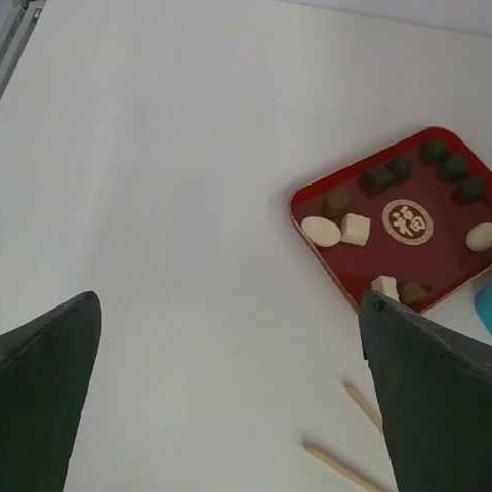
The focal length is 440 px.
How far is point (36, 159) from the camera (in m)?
0.453
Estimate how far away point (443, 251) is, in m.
0.457
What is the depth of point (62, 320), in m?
0.115
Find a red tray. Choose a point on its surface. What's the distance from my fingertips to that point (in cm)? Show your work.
Where the fingertips would meet: at (229, 300), depth ≈ 14.9 cm
Red tray: at (438, 263), depth ≈ 45.0 cm
Forward = object depth - fingertip depth = 45.0 - 14.9 = 30.1 cm
Right of the fingertips ≈ 21.1 cm
Down from the fingertips ≈ -0.1 cm
Straight-line distance = sqrt(forward^2 + right^2 + down^2) = sqrt(30.1^2 + 21.1^2 + (-0.1)^2) = 36.8 cm
